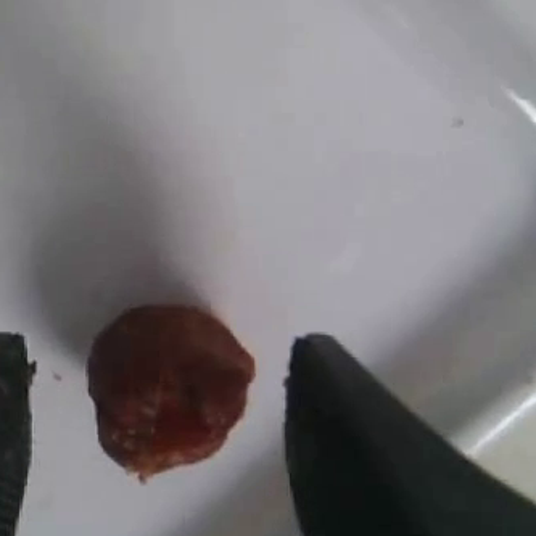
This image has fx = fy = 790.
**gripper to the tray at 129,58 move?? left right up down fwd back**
0.4 centimeters left, 4.4 centimeters up and 2.8 centimeters forward.

